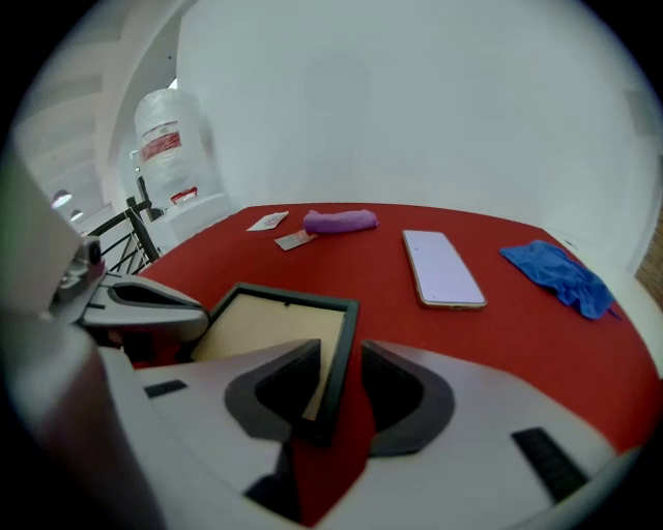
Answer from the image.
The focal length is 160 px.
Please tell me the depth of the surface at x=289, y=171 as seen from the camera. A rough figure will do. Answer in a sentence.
The surface at x=289, y=171 lies at roughly 50 centimetres from the camera.
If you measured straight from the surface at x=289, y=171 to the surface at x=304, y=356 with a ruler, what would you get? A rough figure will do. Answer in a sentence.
The distance of the surface at x=289, y=171 from the surface at x=304, y=356 is about 58 centimetres.
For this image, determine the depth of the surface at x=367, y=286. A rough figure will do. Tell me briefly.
The camera depth at the surface at x=367, y=286 is 18 centimetres.
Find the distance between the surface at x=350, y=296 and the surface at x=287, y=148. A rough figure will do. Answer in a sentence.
The surface at x=350, y=296 and the surface at x=287, y=148 are 54 centimetres apart.
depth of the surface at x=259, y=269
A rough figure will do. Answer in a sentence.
The range from the camera to the surface at x=259, y=269 is 23 centimetres.
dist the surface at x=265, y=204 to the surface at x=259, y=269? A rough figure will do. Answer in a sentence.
The actual distance between the surface at x=265, y=204 and the surface at x=259, y=269 is close to 48 centimetres.
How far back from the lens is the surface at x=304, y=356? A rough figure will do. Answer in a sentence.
From where the picture was taken, the surface at x=304, y=356 is about 8 centimetres away.
